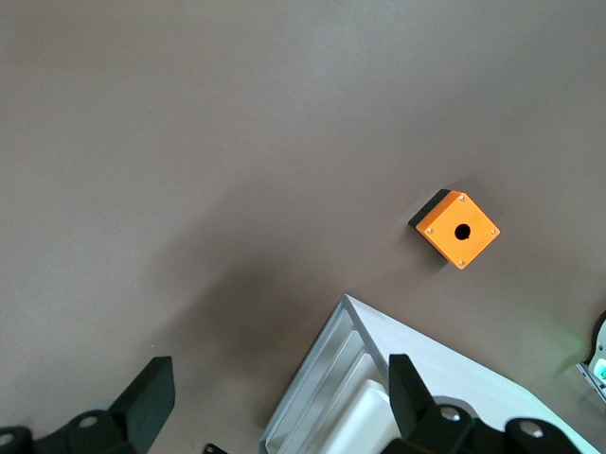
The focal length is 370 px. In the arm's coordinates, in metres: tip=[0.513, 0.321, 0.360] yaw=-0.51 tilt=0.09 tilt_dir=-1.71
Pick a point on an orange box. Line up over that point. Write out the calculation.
Orange box: at (451, 221)
Spot straight below the gripper: (286, 220)
Offset right in the picture ≈ 0.211 m
Offset up in the picture ≈ 0.004 m
Picture right, in the arm's axes = (cos(yaw), sin(yaw)) = (cos(-0.51), sin(-0.51)) = (0.873, -0.488)
Picture up, in the arm's axes = (-sin(yaw), cos(yaw)) = (0.488, 0.873)
Move = offset right × picture right + offset up × picture up = 0.211 × (0.873, -0.488) + 0.004 × (0.488, 0.873) = (0.186, -0.099) m
New position = tip + move = (0.513, 0.321) + (0.186, -0.099) = (0.699, 0.222) m
Distance to move = √(0.186² + (-0.099)²) = 0.211 m
Already lined up (within 0.02 m)? 0.211 ≥ 0.02, so no
